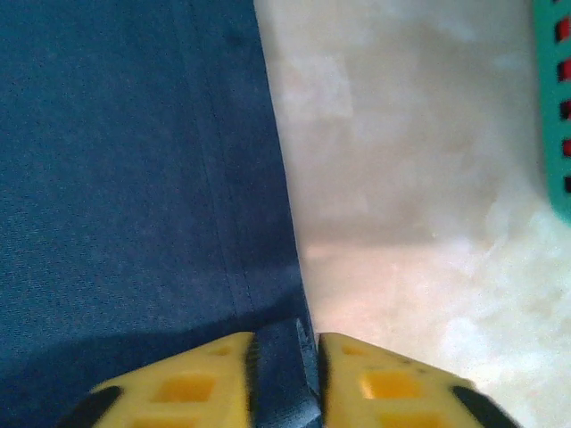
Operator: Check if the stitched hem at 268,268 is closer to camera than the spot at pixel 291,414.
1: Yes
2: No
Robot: 2
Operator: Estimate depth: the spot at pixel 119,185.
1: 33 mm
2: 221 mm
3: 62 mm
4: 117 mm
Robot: 4
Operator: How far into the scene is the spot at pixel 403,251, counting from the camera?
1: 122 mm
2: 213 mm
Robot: 1
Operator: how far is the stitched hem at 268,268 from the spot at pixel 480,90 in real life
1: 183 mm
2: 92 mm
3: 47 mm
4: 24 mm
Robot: 2
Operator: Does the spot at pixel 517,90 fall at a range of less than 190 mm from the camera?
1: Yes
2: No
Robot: 1
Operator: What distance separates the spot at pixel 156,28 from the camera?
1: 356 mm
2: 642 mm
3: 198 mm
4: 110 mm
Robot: 4
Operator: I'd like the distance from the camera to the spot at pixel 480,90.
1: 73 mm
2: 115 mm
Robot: 2
